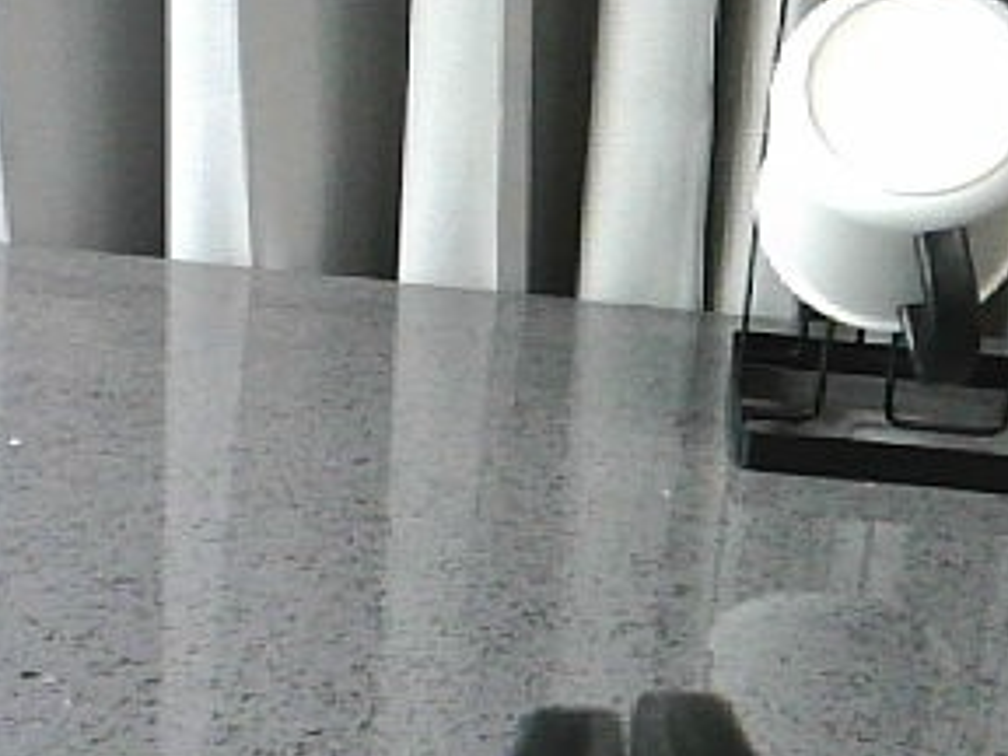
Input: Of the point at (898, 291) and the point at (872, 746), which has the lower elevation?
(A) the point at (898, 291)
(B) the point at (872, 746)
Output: B
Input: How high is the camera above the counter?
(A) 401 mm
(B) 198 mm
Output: B
